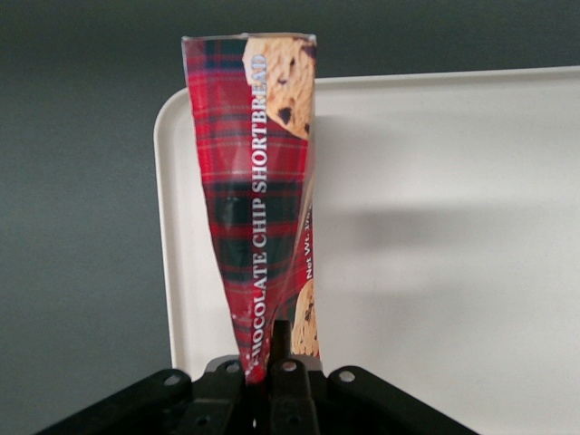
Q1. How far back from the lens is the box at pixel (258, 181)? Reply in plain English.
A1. Along the camera's viewing axis, the box at pixel (258, 181) is 9.5 cm out.

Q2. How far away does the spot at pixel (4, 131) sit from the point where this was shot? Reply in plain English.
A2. The photo places the spot at pixel (4, 131) at a depth of 26.2 cm.

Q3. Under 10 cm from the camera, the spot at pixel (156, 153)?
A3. No

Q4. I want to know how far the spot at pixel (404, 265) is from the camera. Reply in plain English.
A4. The camera sees the spot at pixel (404, 265) at a depth of 25.4 cm.

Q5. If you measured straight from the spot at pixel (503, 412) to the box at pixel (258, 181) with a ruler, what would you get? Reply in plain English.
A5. Measured in 3D, the distance from the spot at pixel (503, 412) to the box at pixel (258, 181) is 27.8 cm.

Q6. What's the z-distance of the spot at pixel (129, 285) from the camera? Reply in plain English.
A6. In this image, the depth of the spot at pixel (129, 285) is roughly 26.8 cm.

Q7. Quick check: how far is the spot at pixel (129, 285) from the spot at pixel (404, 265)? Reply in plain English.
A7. The vector from the spot at pixel (129, 285) to the spot at pixel (404, 265) has a length of 20.7 cm.

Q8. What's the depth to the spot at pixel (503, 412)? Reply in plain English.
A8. From the viewpoint of this photo, the spot at pixel (503, 412) is 25.9 cm away.

